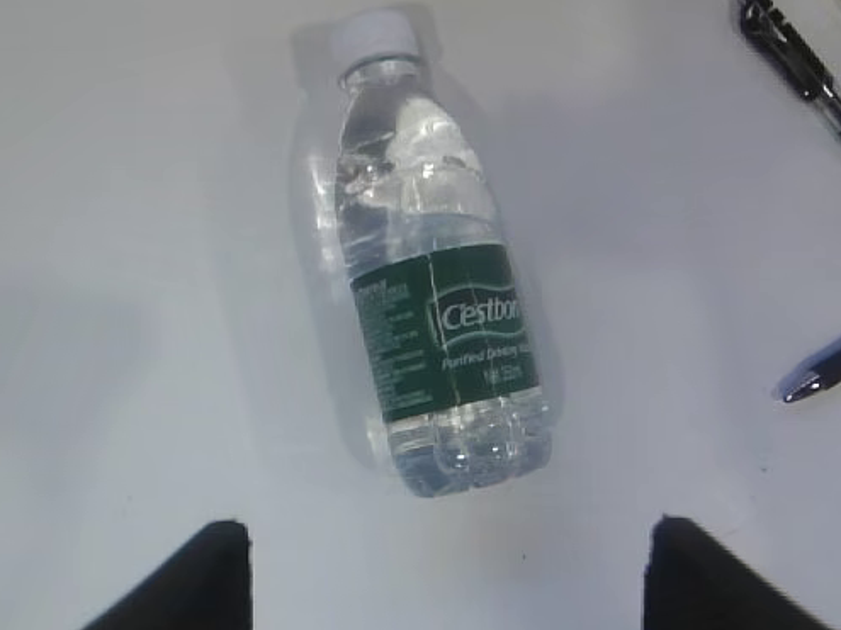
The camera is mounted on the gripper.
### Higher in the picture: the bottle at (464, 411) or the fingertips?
In the picture, the bottle at (464, 411) appears higher than the fingertips.

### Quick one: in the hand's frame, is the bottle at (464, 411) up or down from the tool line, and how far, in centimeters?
It's 4.5cm down.

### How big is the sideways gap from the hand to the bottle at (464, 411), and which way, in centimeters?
My estimate is 0.7cm to the right.

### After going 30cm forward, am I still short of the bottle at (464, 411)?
no

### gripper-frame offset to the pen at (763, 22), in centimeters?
You'd move 13.3cm to the right, 7.8cm up and 27.8cm forward.

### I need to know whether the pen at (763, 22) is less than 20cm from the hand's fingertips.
no

